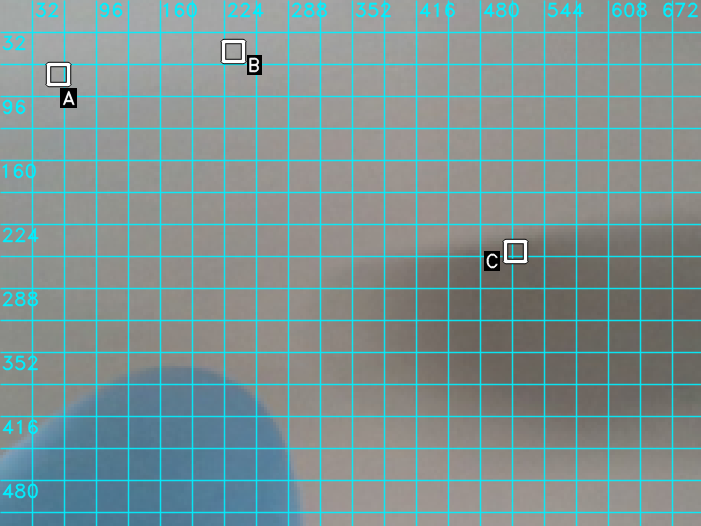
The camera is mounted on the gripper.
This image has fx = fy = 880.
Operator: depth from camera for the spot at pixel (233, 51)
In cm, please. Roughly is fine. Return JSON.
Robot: {"answer_cm": 28}
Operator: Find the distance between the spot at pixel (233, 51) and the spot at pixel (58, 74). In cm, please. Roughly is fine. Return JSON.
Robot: {"answer_cm": 6}
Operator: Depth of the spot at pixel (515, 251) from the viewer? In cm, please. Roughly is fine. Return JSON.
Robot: {"answer_cm": 28}
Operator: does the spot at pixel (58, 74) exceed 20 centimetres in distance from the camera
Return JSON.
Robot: {"answer": true}
